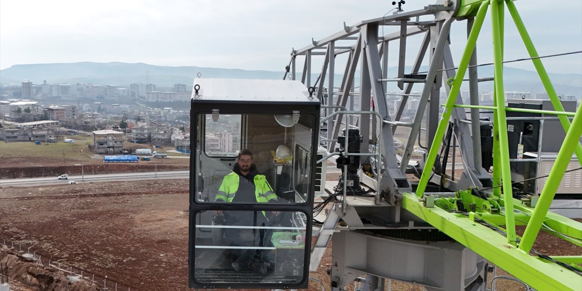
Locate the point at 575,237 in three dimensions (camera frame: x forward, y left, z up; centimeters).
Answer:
(598, -336, -108)

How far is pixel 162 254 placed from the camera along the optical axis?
1147 inches

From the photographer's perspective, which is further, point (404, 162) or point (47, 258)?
point (47, 258)

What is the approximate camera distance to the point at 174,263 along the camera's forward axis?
27703mm

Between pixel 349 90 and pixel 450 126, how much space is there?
10.1 ft

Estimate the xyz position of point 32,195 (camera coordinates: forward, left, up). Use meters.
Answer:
(47.12, 23.94, -4.66)

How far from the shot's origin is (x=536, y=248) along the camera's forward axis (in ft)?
92.5

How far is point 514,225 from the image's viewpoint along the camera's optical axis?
5.23m

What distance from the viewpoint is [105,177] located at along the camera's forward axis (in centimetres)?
6034

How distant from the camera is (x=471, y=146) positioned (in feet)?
28.9

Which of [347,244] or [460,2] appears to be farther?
[347,244]

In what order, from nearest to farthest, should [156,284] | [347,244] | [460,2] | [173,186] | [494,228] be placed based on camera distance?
[494,228], [460,2], [347,244], [156,284], [173,186]

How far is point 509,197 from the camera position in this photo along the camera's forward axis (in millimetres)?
5301

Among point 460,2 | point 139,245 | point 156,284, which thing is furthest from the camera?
point 139,245

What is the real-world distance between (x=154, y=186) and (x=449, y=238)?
47437mm

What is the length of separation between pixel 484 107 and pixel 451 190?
3.49m

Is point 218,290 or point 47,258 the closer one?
point 218,290

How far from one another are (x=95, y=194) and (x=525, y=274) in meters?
47.7

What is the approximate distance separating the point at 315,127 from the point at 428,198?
1931 millimetres

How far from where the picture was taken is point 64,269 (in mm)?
25938

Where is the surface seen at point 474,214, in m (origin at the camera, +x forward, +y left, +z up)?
(6.44, -2.33, -0.87)

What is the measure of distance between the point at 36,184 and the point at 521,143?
55686 mm

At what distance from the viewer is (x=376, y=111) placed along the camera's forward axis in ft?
29.6
